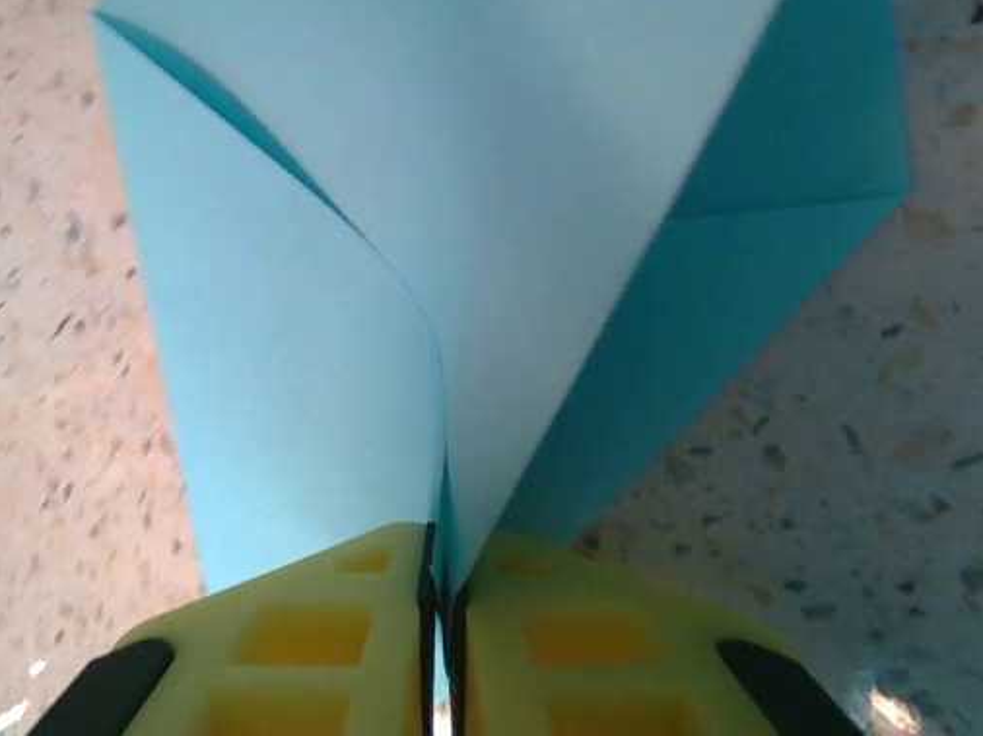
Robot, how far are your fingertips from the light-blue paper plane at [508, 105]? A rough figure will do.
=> 5 centimeters
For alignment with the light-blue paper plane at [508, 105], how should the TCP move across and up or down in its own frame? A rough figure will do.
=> 1 centimeter to the right, 5 centimeters up
